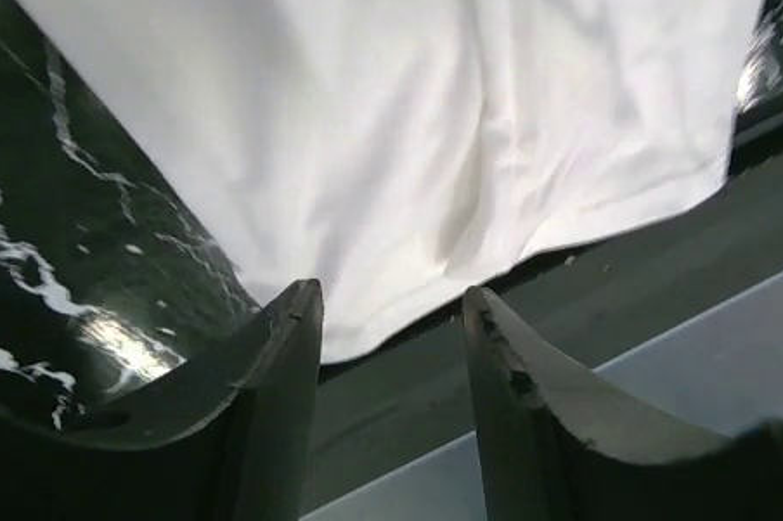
Operator: Is the separation between the cloth at (x=420, y=33) and the tool tip below 2 in? (Y/N)
Robot: N
